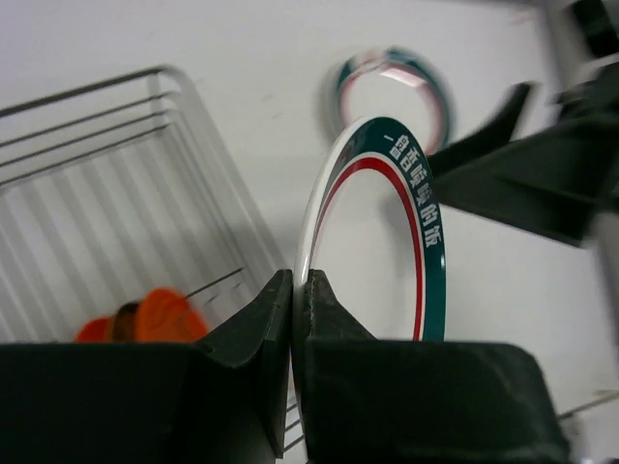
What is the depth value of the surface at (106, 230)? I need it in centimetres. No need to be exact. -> 42cm.
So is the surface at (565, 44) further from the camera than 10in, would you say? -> Yes.
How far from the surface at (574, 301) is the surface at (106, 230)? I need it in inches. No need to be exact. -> 28in.
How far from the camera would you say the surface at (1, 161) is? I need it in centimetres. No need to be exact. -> 40cm.
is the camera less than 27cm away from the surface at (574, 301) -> No.
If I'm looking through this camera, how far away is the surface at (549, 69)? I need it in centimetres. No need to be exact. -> 69cm.
